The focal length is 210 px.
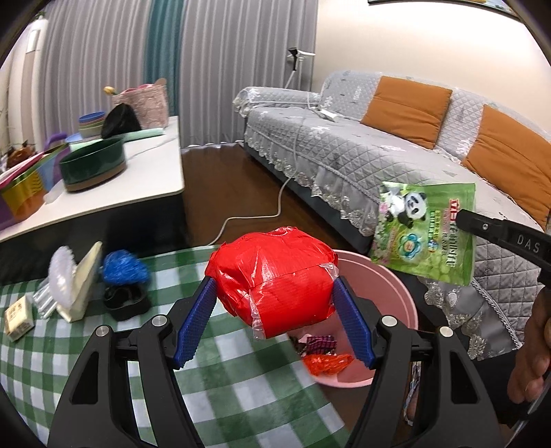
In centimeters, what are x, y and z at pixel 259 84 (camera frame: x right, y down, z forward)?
(-16.2, -140.7, 180.0)

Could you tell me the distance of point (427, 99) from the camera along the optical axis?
75.2 cm

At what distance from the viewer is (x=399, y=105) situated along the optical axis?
34.95 inches

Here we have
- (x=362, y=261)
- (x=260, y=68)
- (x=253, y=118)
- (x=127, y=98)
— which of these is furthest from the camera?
(x=260, y=68)

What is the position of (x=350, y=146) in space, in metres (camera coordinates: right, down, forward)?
(0.245, -0.257, 0.636)

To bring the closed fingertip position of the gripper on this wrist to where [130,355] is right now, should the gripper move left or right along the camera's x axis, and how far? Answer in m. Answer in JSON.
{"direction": "left", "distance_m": 0.056}

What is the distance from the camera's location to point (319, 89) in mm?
1838

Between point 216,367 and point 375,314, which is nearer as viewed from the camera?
point 375,314

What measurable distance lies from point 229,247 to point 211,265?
0.050ft

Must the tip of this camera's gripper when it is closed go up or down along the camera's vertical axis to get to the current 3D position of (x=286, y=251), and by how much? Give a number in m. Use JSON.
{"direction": "up", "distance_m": 0.019}

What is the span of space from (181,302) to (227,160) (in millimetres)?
1648

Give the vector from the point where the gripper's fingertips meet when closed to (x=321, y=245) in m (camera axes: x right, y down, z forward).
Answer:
(0.030, -0.021, 0.004)

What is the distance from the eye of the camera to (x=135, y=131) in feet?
1.697

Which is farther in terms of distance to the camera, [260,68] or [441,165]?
[260,68]

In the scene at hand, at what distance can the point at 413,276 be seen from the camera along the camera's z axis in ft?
1.686

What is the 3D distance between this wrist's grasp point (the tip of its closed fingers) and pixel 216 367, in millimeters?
126

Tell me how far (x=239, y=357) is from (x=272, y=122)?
3.750ft

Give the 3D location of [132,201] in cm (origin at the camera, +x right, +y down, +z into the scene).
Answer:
(-18.3, -3.0, 22.5)

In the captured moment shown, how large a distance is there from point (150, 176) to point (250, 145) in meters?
1.273

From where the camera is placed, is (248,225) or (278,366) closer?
(278,366)

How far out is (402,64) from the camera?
0.923 m

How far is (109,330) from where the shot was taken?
0.190 feet

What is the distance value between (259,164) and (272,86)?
1.014m

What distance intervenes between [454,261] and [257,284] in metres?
0.183

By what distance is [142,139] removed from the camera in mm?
529

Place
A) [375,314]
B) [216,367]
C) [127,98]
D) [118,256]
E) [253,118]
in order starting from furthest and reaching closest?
[253,118] > [127,98] > [118,256] > [216,367] > [375,314]

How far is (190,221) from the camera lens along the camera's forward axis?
2.920ft
